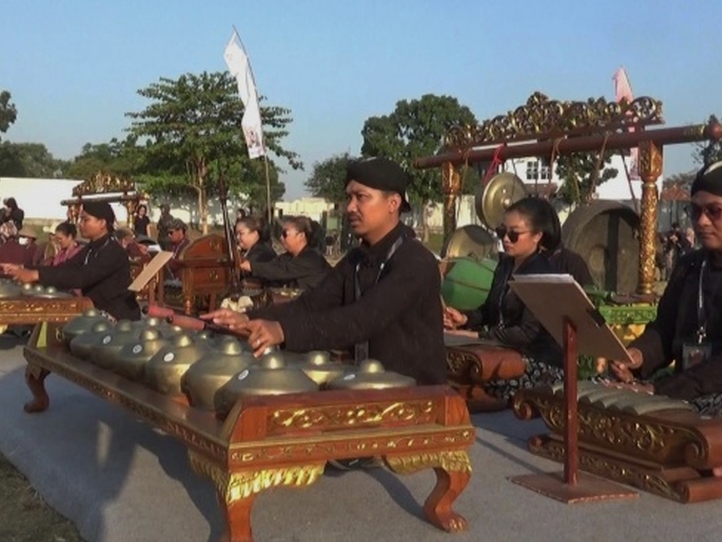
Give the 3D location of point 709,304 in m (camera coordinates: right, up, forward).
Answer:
(1.38, -0.13, 4.05)

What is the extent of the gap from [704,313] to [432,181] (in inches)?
1123

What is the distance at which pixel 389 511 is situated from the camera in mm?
3402

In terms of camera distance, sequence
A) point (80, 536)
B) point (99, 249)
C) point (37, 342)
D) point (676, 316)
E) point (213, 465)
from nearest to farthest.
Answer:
point (213, 465), point (80, 536), point (676, 316), point (37, 342), point (99, 249)

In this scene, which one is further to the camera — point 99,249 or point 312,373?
point 99,249

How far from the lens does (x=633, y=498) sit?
3.61 metres

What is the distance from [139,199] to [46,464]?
9.67 meters

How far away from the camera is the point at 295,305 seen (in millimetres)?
4014

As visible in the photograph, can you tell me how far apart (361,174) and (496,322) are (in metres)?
2.28

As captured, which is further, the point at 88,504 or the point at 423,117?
the point at 423,117

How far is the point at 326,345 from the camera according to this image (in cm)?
344

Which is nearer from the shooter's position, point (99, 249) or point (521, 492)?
point (521, 492)

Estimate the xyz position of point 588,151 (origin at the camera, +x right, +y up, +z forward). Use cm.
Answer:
(170, 89, 760)

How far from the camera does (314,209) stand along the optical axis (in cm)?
4212

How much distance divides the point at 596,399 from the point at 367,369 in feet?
3.77

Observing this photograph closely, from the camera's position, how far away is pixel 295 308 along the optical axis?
3.98 m

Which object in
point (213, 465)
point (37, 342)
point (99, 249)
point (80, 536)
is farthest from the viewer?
point (99, 249)

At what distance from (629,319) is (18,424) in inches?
144

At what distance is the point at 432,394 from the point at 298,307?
1.06m

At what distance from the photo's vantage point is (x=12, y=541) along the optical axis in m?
3.40

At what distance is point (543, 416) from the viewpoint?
4.17 m

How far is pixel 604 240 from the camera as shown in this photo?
323 inches

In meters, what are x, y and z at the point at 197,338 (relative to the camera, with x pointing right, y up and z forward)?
(-0.62, -0.26, 3.84)
